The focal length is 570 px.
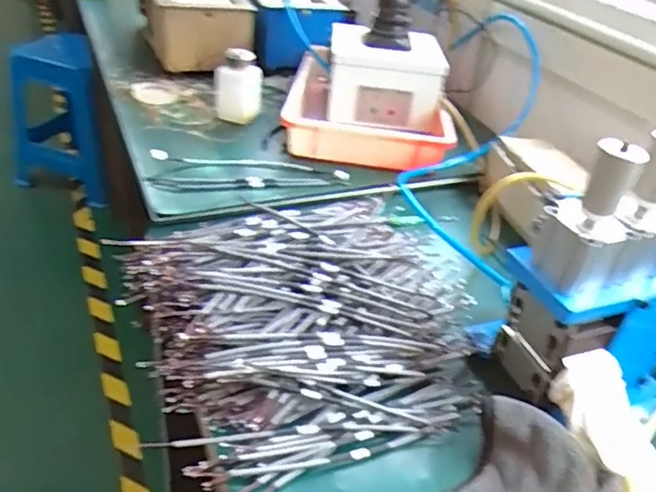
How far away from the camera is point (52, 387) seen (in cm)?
165.9

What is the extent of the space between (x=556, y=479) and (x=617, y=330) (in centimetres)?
13.1

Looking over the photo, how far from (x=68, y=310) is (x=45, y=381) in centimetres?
21.4

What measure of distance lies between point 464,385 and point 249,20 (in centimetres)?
74.9

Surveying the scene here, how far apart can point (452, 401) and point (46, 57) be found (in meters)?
1.772

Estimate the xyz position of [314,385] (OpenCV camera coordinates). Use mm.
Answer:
(-11, 117, 480)

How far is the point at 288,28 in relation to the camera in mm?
1041

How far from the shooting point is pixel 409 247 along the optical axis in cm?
59.9

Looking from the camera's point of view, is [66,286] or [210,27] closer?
[210,27]

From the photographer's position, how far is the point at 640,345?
0.502m

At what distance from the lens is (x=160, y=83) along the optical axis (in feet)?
3.243

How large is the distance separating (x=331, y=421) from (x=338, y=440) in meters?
0.025

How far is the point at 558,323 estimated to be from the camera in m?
0.448

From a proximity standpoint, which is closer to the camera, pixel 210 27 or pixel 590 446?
pixel 590 446

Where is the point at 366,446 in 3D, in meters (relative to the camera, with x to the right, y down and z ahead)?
(0.032, 0.167, 0.472)

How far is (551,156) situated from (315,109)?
0.464 metres

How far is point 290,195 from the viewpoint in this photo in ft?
2.469

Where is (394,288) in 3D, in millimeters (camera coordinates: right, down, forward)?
(66, 42, 559)

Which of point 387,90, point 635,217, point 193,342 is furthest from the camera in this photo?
point 387,90

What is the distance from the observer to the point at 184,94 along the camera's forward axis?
3.185 ft

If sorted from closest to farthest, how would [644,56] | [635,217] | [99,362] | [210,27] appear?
[635,217], [644,56], [210,27], [99,362]

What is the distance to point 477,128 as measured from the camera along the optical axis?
1.004 metres

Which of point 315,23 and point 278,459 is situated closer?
point 278,459
